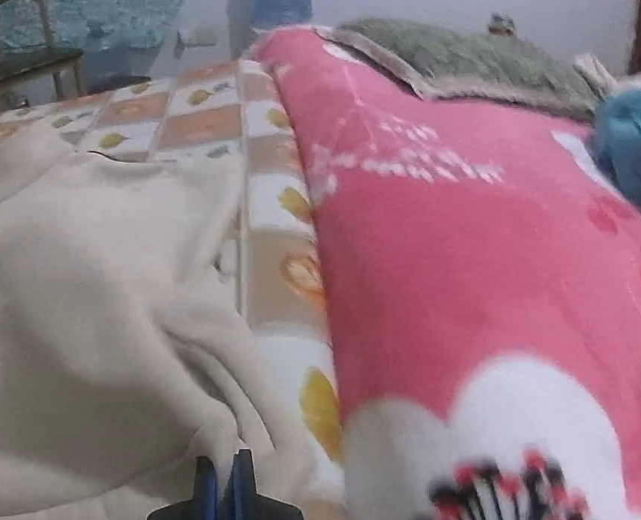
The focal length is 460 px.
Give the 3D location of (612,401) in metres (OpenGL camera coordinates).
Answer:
(0.164, -0.064, -0.208)

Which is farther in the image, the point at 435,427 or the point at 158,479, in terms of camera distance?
the point at 435,427

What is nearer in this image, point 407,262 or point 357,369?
point 357,369

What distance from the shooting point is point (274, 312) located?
0.875 feet

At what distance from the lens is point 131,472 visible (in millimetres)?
134

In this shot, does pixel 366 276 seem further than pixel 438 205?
No

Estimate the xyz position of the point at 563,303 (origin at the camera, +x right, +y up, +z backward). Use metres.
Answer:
(0.154, -0.019, -0.262)

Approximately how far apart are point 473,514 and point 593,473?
6.8 centimetres

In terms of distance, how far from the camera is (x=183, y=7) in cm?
182.0

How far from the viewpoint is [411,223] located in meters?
0.312

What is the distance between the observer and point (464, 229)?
12.12 inches

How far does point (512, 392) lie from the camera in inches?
7.86

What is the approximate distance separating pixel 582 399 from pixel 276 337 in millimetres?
171

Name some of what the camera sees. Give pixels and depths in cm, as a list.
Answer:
- pink floral blanket (525,282): 27.1 cm

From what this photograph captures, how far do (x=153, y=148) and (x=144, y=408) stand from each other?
0.405 m

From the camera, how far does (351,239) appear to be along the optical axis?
31.7 cm

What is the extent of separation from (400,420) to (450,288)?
86 millimetres

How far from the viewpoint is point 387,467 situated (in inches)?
7.61
